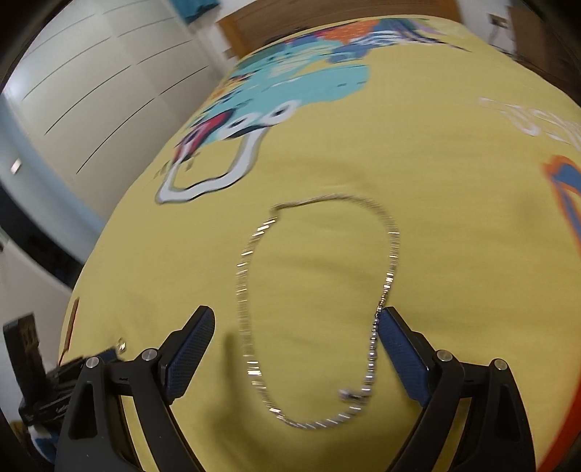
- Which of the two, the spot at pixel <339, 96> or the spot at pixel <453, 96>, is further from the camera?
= spot at pixel <339, 96>
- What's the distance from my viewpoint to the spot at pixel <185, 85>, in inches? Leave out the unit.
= 42.4
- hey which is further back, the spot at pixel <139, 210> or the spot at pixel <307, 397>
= spot at pixel <139, 210>
